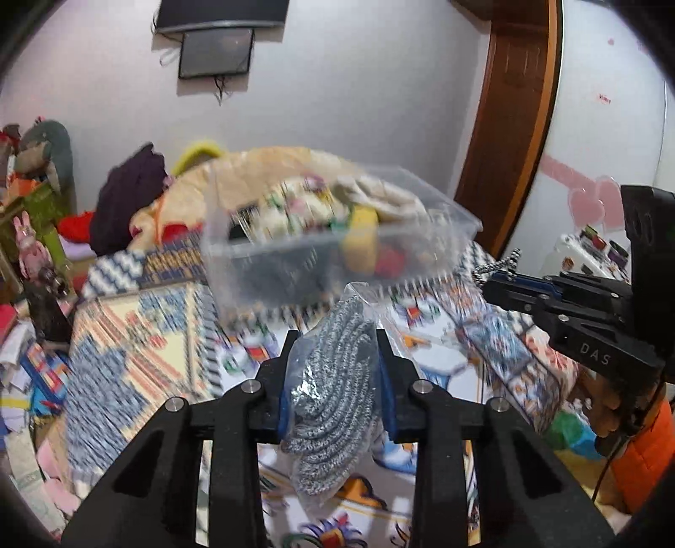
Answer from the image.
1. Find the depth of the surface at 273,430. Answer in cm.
6.2 cm.
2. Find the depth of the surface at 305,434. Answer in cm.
8.0 cm.
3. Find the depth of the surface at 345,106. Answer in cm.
144.8 cm.
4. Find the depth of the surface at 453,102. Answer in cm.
171.5 cm.
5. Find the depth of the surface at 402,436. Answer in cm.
6.3 cm.
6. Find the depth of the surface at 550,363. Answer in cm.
19.5 cm.
